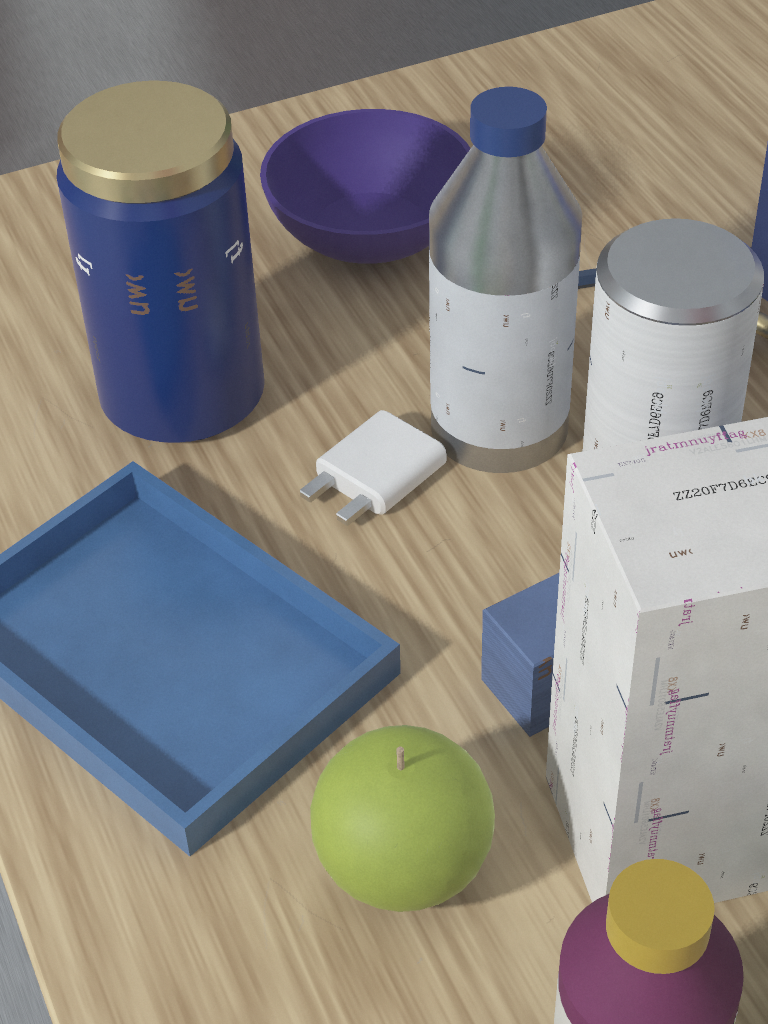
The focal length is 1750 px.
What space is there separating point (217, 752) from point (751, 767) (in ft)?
0.701

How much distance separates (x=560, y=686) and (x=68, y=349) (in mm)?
351

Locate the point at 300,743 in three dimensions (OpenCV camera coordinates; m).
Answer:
(-0.032, 0.089, 0.674)

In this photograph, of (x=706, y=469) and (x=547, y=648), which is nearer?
(x=706, y=469)

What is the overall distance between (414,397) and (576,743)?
10.20 inches

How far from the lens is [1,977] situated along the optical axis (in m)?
1.399

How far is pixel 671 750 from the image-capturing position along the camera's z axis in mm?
555

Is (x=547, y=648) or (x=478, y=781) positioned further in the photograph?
(x=547, y=648)

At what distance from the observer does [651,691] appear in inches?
20.89

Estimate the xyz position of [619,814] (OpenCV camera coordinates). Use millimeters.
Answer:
(77, 99, 575)

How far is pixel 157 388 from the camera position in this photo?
2.545 ft

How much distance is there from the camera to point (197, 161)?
706mm

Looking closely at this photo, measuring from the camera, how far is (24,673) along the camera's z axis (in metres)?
0.711

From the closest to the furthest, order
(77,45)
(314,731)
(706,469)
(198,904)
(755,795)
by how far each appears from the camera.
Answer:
(706,469) → (755,795) → (198,904) → (314,731) → (77,45)

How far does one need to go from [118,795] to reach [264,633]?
0.309ft

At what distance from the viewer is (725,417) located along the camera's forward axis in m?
0.720

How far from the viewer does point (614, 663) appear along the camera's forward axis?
53.9cm
